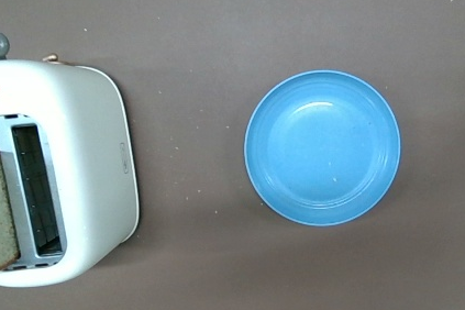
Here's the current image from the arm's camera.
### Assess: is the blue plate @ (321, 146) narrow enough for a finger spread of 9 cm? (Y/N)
N

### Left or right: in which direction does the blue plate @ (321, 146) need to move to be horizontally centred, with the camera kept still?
left

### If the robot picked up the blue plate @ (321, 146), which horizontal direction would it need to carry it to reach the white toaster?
left

